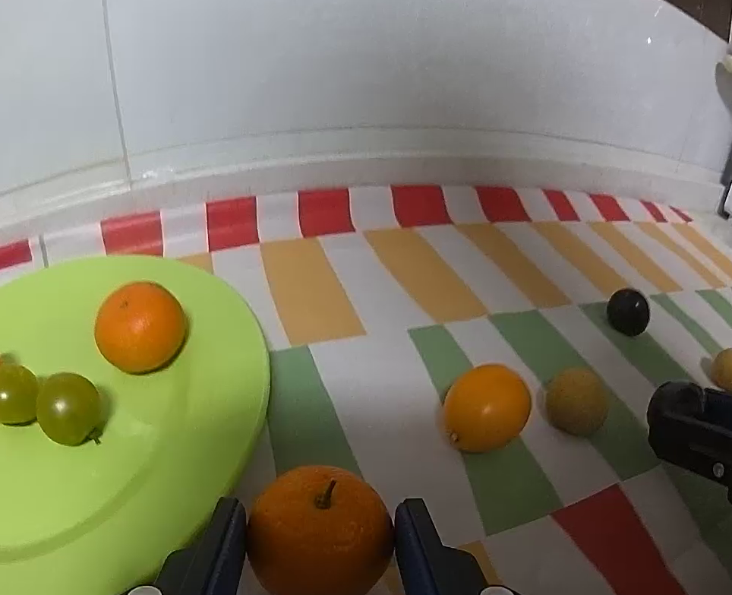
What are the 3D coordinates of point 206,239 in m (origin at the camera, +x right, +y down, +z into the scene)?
(-0.103, -0.041, 0.295)

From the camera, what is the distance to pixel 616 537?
0.141m

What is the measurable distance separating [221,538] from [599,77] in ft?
1.540

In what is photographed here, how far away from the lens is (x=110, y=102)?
0.835 ft

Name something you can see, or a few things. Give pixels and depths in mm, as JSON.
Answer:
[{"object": "stemmed orange", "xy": [317, 536], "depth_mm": 100}]

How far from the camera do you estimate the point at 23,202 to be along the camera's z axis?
0.844 feet

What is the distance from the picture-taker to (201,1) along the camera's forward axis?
0.242m

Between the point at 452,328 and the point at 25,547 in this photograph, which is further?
the point at 452,328

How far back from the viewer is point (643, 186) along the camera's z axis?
44.9 centimetres

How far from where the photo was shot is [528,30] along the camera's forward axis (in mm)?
329

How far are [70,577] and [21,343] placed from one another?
0.493ft

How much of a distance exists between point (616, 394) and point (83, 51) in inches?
14.27

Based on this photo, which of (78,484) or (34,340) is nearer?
(78,484)

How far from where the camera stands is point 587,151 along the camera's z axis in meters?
0.414

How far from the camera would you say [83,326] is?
8.31 inches

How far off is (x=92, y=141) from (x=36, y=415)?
195mm

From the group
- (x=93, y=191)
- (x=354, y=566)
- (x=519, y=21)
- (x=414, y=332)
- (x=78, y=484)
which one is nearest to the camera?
(x=354, y=566)

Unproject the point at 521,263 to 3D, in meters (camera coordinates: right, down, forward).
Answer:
(0.104, -0.026, 0.304)
